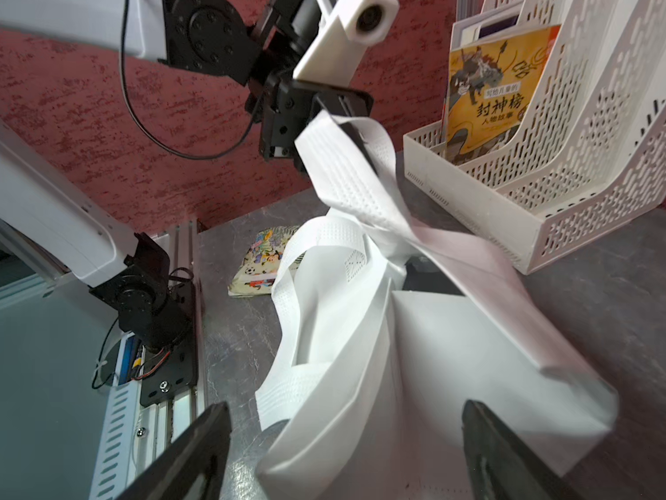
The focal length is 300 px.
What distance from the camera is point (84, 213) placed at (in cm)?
31.6

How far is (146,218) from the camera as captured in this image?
67.2cm

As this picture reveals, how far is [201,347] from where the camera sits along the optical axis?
1.457 feet

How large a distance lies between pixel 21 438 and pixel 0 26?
1.467 feet

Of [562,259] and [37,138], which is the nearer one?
[562,259]

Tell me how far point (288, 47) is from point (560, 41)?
40.1 centimetres

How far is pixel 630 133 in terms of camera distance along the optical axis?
17.65 inches

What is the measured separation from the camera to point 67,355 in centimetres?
48.7

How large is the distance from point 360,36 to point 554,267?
39.0 centimetres

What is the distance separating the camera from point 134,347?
45.8cm

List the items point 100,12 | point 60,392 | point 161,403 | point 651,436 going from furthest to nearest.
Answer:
point 60,392 → point 161,403 → point 651,436 → point 100,12

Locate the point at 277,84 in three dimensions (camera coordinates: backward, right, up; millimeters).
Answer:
(-228, -42, 117)

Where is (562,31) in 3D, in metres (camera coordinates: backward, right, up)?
(-0.405, 0.320, 0.283)

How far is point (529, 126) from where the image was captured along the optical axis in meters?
0.48

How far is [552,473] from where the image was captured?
0.210ft

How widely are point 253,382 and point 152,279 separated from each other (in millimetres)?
172

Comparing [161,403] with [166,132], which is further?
[166,132]

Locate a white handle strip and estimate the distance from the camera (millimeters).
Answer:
(337,142), 160 millimeters
